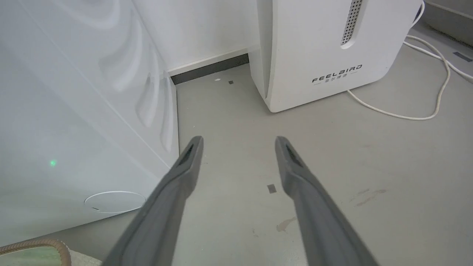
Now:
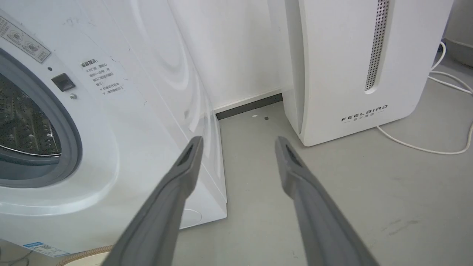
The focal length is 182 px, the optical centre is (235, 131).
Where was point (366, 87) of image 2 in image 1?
[343, 40]
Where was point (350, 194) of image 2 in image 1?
[318, 164]
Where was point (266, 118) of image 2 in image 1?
[230, 82]
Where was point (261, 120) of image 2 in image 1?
[224, 85]
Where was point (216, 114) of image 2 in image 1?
[172, 77]
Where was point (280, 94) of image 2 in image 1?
[246, 55]
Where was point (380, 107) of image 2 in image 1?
[354, 67]
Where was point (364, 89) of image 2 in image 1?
[341, 43]
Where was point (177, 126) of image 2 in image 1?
[80, 77]
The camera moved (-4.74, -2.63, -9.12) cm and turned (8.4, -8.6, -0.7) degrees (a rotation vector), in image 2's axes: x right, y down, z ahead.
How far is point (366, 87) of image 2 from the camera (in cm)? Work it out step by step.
In image 1: (343, 40)
Lens distortion: small
Corrected for the turn = (343, 40) rotated by (-8.4, 8.6, 0.7) degrees = (376, 65)
Disparity in y = 65 − 87 = -22 px
Pixels from centre = 65 − 131 = -66 px
Depth = (focal length × move down − pixels from centre × move ahead) ÷ disparity = (182 × (-2.63) − (-66) × (-9.12)) ÷ (-22) = (-478.66 − 601.92) ÷ (-22) = -1080.58 ÷ (-22) = 49.1 cm
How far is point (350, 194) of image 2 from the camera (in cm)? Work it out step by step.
In image 1: (318, 164)
Lens distortion: small
Corrected for the turn = (318, 164) rotated by (-8.4, 8.6, 0.7) degrees = (358, 198)
Disparity in x = 358 − 350 = 8 px, too small to triangulate
Depth by eye ≈ 48.3 cm
